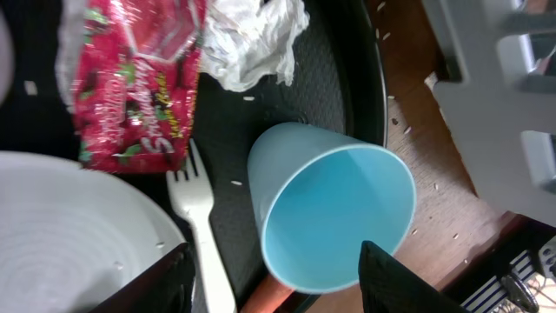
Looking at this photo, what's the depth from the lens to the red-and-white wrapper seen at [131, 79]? approximately 0.14 metres
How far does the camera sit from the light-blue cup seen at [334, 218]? approximately 0.17 metres
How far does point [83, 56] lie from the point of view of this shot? approximately 0.13 metres
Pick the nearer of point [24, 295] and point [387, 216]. point [387, 216]
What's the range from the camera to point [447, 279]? approximately 0.32 metres
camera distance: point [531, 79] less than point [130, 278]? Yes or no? yes
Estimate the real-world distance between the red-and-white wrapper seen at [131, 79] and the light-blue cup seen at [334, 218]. approximately 0.14 metres
